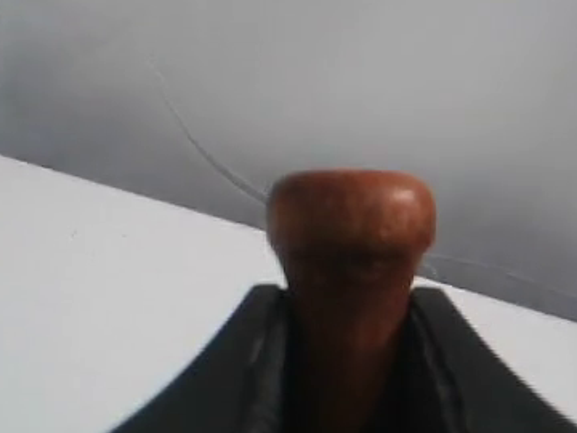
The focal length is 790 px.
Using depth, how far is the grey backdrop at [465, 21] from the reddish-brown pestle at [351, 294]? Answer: 46.8 cm
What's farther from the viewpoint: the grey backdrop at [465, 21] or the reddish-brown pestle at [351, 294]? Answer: The grey backdrop
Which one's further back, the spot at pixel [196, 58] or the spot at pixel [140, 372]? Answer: The spot at pixel [196, 58]
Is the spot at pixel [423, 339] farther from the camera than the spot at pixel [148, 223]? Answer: Nope
